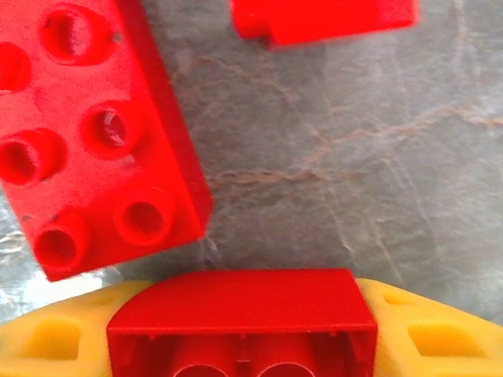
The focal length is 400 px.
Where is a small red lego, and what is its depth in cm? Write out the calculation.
Pixel: (242, 306)
Edges: (107, 333), (376, 333)
Size in the image = 376 - 107 = 269 px
Actual size ≈ 4.6 cm
Distance from the camera = focal length · actual size / size in the image = 400 · 4.6 / 269 = 6.8 cm
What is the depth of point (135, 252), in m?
0.072
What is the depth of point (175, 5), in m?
0.082
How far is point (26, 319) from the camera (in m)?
0.071
